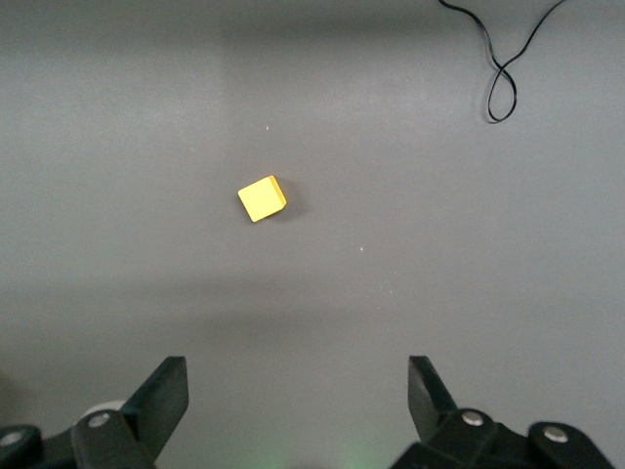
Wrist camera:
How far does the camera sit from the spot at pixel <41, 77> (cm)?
Approximately 56.3 centimetres.

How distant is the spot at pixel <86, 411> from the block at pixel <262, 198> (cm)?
Approximately 52.0 centimetres.

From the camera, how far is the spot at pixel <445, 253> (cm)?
Approximately 59.7 centimetres.

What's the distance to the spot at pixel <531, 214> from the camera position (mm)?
Approximately 580 millimetres.

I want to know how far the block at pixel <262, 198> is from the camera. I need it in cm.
Approximately 54.2 centimetres.

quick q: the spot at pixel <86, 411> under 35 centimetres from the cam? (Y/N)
N.

